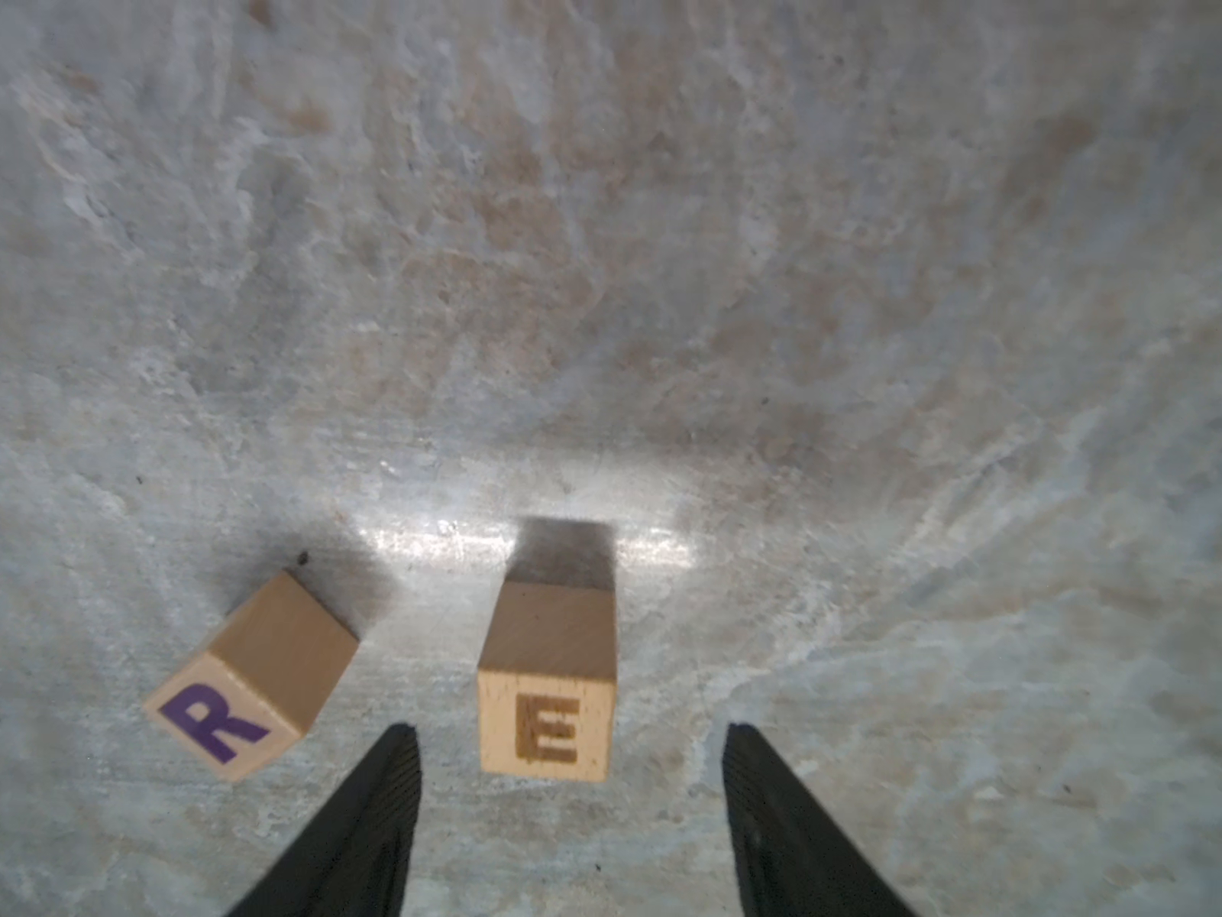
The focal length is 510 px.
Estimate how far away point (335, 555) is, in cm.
13.7
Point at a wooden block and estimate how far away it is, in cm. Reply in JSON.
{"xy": [238, 704], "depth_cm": 11.7}
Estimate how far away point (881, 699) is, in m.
0.141
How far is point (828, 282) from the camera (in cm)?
10.4
